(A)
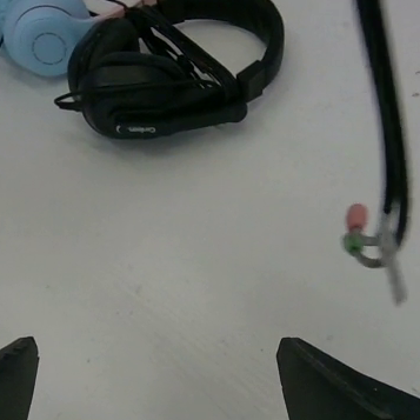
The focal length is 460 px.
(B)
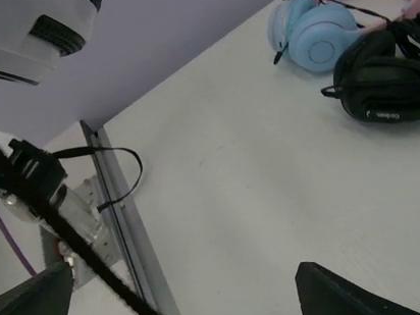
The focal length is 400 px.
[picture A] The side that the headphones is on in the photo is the left.
